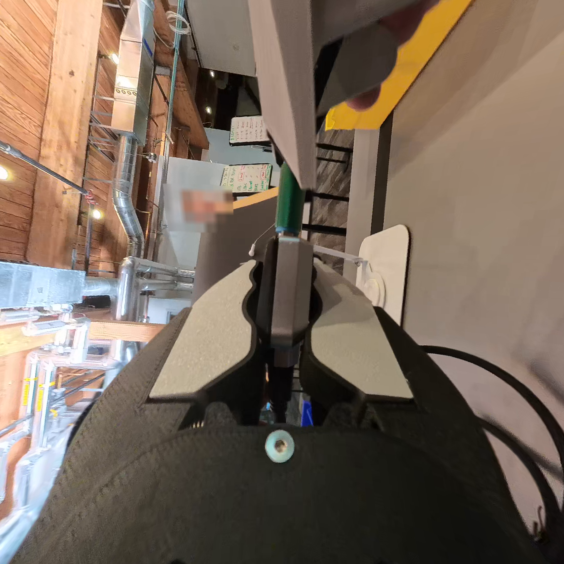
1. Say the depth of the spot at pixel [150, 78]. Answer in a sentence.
It's roughly 316.5 centimetres from the lens.
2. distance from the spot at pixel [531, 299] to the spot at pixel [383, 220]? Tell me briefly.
Somewhere around 26.6 centimetres.
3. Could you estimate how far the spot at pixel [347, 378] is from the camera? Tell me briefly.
Depth: 6.6 centimetres.
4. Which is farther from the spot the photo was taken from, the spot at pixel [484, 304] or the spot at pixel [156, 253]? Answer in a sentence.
The spot at pixel [156, 253] is more distant.
